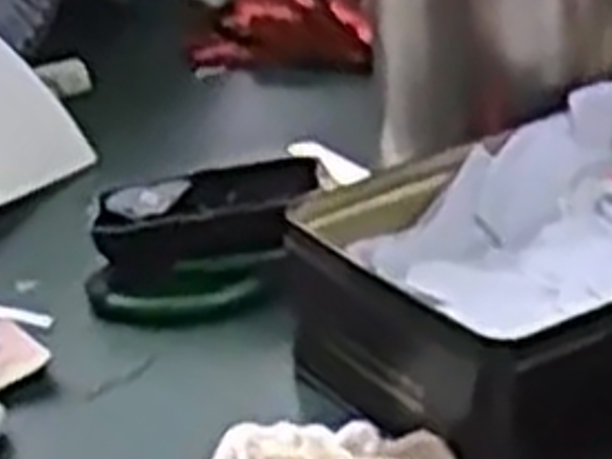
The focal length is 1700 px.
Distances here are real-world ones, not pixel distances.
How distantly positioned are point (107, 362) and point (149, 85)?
13.73 inches

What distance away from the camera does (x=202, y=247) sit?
30.82 inches

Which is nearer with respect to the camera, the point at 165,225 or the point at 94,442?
the point at 94,442

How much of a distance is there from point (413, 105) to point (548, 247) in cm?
13.2

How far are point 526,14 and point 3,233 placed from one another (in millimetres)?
283

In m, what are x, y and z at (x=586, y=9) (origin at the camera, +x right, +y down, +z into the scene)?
(0.131, -0.103, 0.800)

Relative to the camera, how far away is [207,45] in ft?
3.581

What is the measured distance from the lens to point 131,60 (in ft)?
3.558

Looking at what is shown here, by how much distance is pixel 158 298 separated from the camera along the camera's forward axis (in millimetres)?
771

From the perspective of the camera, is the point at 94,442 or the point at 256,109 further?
the point at 256,109

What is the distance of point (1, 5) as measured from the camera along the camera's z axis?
3.517ft

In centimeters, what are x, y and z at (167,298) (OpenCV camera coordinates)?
(-6.3, 3.1, 77.0)

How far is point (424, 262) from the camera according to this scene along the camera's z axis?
0.700 m

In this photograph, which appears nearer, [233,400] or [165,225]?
[233,400]

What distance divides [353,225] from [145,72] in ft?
1.288

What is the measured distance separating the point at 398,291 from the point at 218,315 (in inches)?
4.22

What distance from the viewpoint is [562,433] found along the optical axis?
24.71 inches

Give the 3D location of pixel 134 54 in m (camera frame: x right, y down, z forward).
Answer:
(-0.110, -0.112, 1.088)

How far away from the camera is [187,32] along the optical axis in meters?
1.101

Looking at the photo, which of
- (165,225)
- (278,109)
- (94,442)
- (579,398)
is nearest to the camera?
(579,398)

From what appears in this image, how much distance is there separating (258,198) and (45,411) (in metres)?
0.158

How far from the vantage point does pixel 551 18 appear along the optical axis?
0.795 metres

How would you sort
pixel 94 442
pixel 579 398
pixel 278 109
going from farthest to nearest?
pixel 278 109 → pixel 94 442 → pixel 579 398
